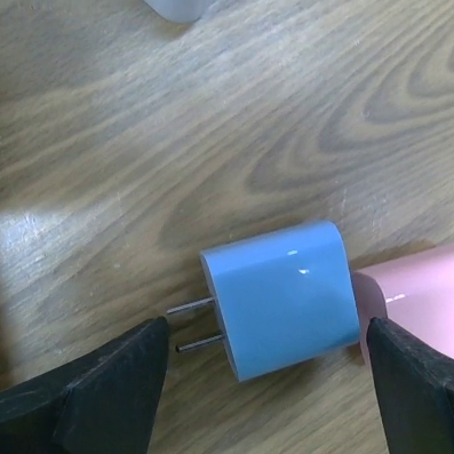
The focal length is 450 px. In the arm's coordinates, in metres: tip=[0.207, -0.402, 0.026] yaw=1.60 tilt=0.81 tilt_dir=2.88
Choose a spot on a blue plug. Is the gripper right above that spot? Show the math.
Blue plug: at (283, 296)
Where the gripper would land: (268, 326)
Gap right in the picture ≈ 0.000 m
Gap up in the picture ≈ 0.013 m
Picture right, in the arm's axes = (cos(yaw), sin(yaw)) = (cos(1.60), sin(1.60)) = (-0.029, 1.000)
Picture up, in the arm's axes = (-sin(yaw), cos(yaw)) = (-1.000, -0.029)
Move = gap right × picture right + gap up × picture up = 0.000 × (-0.029, 1.000) + 0.013 × (-1.000, -0.029) = (-0.013, 0.000) m
Goal = tip + move = (0.207, -0.402) + (-0.013, 0.000) = (0.194, -0.402) m
Distance to move = √((-0.013)² + 0.000²) = 0.013 m
Lined up (within 0.02 m)? 0.013 < 0.02, so yes
